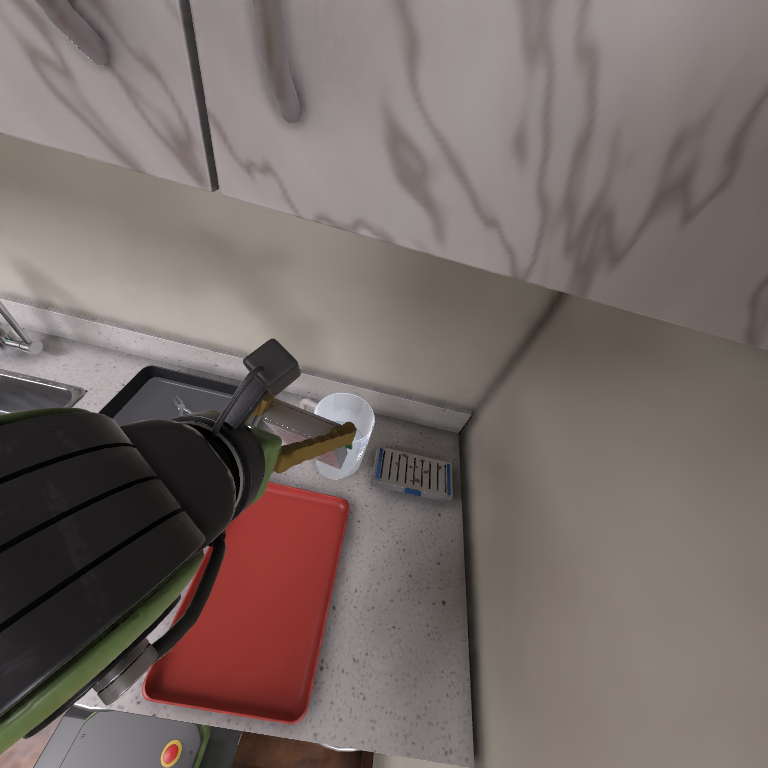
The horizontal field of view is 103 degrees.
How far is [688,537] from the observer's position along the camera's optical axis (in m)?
0.269

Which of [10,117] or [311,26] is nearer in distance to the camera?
[311,26]

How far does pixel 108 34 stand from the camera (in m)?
0.136

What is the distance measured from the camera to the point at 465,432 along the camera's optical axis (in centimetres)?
85.2

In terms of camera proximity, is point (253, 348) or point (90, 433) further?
point (253, 348)

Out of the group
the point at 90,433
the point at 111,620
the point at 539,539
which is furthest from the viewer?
the point at 539,539

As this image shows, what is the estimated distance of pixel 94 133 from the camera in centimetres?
16.4

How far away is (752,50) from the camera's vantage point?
116 mm

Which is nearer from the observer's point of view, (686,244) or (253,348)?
(686,244)

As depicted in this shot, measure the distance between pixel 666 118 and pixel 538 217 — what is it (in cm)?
5.7

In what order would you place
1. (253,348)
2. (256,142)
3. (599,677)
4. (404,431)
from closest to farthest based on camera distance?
(256,142)
(599,677)
(253,348)
(404,431)

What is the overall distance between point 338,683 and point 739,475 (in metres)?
0.587

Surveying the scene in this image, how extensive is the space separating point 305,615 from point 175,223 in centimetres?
73.4

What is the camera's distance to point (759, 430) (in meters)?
0.240

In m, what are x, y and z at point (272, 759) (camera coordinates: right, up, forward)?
(-0.364, -1.226, 0.990)

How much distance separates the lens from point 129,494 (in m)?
0.101

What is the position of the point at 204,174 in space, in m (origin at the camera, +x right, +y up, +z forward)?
(-0.101, 0.118, 0.171)

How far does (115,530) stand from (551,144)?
0.755 ft

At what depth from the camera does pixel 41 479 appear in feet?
0.282

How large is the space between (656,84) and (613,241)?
0.210 ft

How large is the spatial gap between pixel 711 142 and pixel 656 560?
337 millimetres

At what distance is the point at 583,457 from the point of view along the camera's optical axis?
1.344 ft

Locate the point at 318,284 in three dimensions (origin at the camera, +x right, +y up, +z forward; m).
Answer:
(-0.130, 0.198, 0.602)
